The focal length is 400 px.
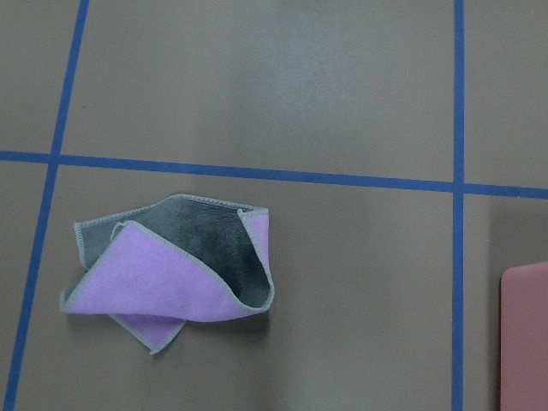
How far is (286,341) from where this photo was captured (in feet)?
1.196

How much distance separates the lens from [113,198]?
1.281 ft

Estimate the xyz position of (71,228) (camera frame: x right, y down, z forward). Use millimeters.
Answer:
(-199, 23, 386)

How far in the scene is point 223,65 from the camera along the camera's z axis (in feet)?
1.352

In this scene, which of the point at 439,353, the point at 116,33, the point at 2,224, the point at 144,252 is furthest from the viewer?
the point at 116,33

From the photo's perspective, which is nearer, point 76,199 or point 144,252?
point 144,252

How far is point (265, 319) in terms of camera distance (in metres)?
0.368

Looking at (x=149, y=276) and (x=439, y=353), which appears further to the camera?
(x=439, y=353)

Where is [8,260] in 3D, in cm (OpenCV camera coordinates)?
(-25.8, 5.5, 38.2)

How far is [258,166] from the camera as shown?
15.48 inches

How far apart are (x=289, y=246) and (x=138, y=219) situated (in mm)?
145

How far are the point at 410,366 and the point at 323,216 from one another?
0.157 meters

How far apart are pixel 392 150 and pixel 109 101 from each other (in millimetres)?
293

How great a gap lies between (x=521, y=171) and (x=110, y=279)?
395mm

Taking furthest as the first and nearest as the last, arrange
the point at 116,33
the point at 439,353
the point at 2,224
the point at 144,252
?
the point at 116,33 → the point at 2,224 → the point at 439,353 → the point at 144,252

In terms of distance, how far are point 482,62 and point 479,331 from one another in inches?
10.56

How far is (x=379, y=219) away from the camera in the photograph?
0.381 metres

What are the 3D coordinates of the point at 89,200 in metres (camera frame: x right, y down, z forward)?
(-0.183, -0.003, 0.390)

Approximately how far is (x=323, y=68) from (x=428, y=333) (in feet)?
0.911

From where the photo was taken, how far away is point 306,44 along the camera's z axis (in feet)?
1.358

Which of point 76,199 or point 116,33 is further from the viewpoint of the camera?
point 116,33

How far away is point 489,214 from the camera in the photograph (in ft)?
1.245

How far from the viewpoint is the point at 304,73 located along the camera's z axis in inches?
16.09
